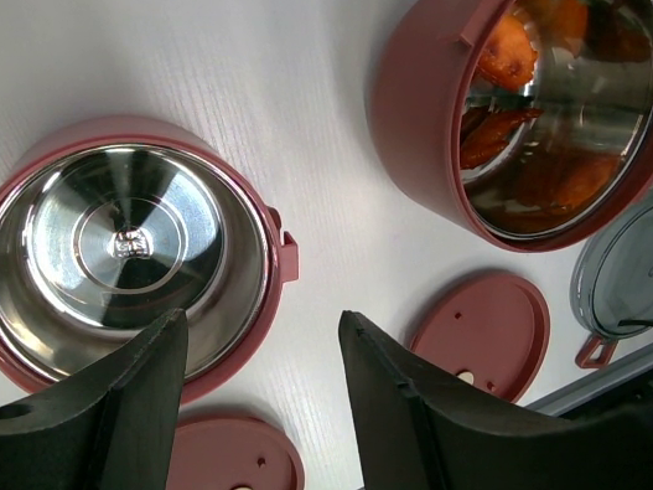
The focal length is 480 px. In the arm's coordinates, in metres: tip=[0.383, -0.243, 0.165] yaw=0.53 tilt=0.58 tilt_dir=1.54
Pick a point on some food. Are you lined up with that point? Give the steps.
Food: pixel (507, 65)
Going straight down, the gripper lands at: (185, 202)
Gap right in the picture ~ 0.192 m
Gap up in the picture ~ 0.076 m
Picture right, in the arm's axes = (cos(yaw), sin(yaw)) = (cos(0.53), sin(0.53)) = (0.863, 0.506)
Picture up, in the arm's axes = (-sin(yaw), cos(yaw)) = (-0.506, 0.863)
Move = gap right * picture right + gap up * picture up = 0.192 * (0.863, 0.506) + 0.076 * (-0.506, 0.863) = (0.127, 0.163) m
Target = tip + move = (0.383, -0.243) + (0.127, 0.163) = (0.510, -0.080) m
Length of the move = sqrt(0.127**2 + 0.163**2) = 0.207 m
Lined up (within 0.02 m)? 0.207 >= 0.02, so no
